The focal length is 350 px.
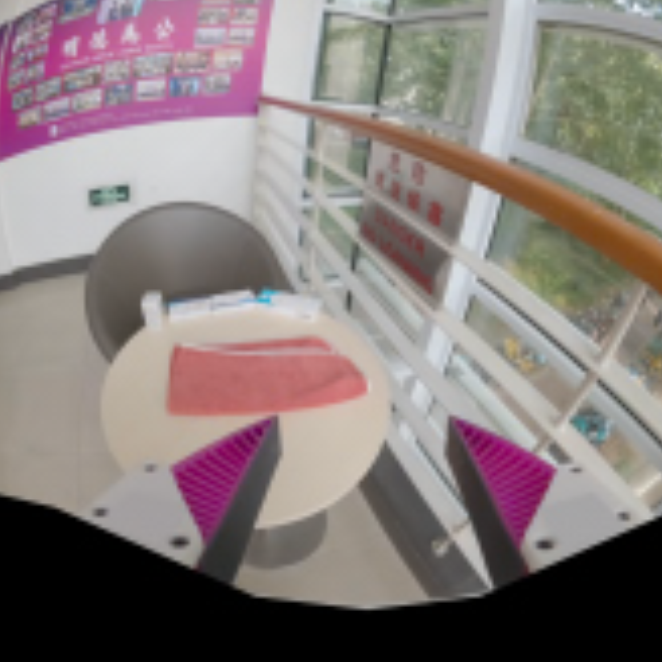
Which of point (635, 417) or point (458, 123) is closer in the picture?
point (635, 417)

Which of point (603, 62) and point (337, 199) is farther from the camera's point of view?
point (337, 199)

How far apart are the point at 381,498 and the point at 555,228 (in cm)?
137.5

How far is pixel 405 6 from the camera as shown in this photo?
175.5cm

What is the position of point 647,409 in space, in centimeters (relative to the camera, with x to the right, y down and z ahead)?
(42.7, 12.9, 32.6)

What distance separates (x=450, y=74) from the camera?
1671mm

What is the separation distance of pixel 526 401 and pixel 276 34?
2.527 meters

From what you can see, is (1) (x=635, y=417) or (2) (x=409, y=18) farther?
(2) (x=409, y=18)

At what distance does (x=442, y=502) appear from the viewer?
85.8cm

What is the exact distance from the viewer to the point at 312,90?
7.289 feet

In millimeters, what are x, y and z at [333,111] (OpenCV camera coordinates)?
(-9, -728, 1017)

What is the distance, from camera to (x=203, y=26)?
1504 mm

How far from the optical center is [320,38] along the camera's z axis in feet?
6.360

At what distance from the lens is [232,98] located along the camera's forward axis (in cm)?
194.5

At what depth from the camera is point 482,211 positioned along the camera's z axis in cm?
167.2

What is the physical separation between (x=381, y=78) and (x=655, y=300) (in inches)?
99.96

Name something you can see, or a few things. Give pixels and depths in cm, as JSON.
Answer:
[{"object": "folded red towel", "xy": [268, 373], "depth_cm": 68.2}, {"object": "round white worktop", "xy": [159, 425], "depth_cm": 57.0}]

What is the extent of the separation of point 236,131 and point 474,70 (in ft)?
5.318
